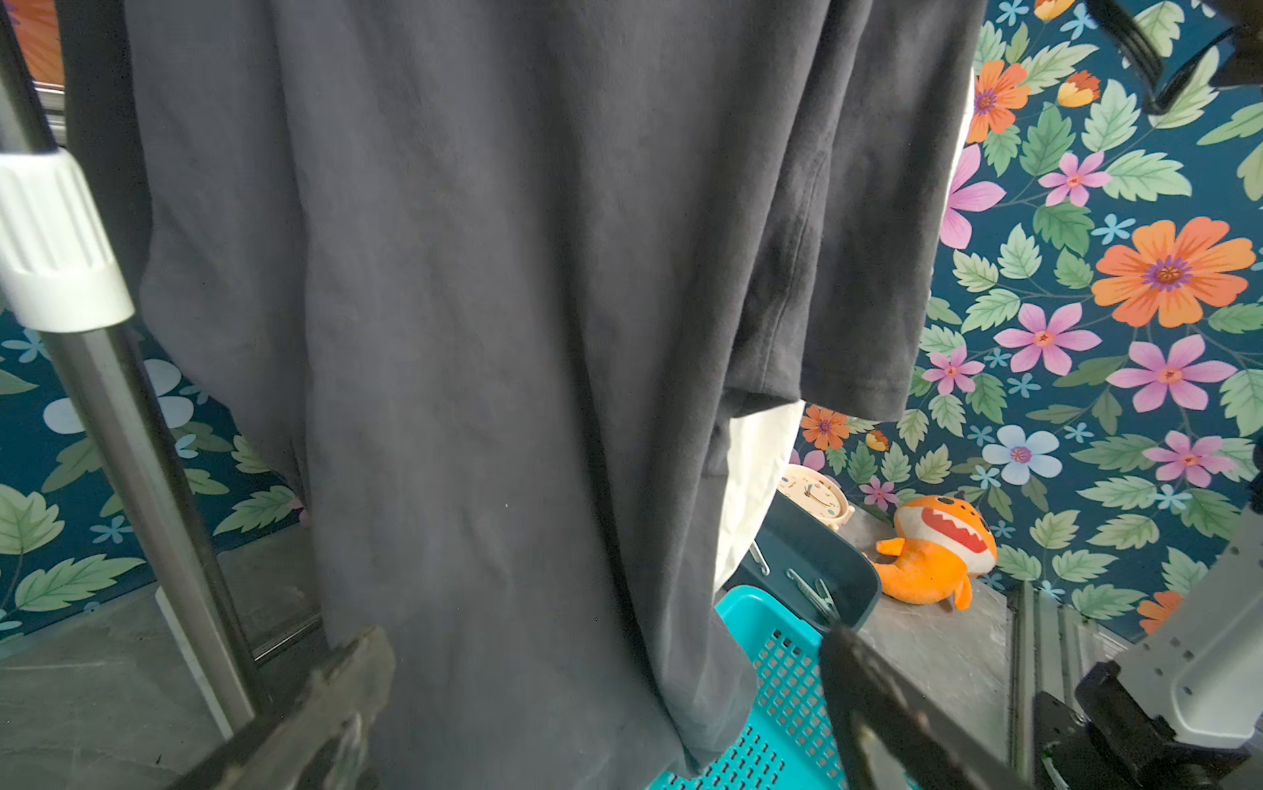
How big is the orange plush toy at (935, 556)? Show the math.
Physical size ≈ 14.6 cm
Opposite edges: (930, 602), (943, 497)
Size in the image = √((943 - 930)² + (602 - 497)²) = 106 px
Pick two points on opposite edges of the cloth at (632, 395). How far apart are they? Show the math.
Physical size ≈ 32.4 cm
Opposite edges: (211, 395), (904, 395)
Size in the image = 904 - 211 = 693 px
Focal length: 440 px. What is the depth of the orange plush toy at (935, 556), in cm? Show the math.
Depth = focal length · physical size / size in the image = 440 · 14.6 / 106 = 60.6 cm
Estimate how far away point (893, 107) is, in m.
0.208
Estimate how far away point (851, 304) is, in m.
0.241
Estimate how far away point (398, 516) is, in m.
0.174
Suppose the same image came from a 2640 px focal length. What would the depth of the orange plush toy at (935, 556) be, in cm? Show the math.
Depth = focal length · physical size / size in the image = 2640 · 14.6 / 106 = 363.6 cm
